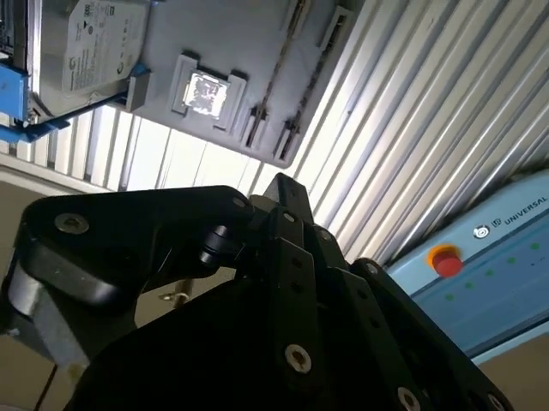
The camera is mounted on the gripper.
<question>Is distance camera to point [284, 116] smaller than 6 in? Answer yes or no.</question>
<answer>no</answer>
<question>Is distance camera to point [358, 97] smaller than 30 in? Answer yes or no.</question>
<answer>yes</answer>
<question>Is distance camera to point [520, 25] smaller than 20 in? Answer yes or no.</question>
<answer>yes</answer>
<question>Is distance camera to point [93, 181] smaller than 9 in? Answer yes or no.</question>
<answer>no</answer>
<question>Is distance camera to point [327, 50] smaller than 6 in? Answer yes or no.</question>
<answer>no</answer>
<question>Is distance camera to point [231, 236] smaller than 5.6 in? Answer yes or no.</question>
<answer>yes</answer>
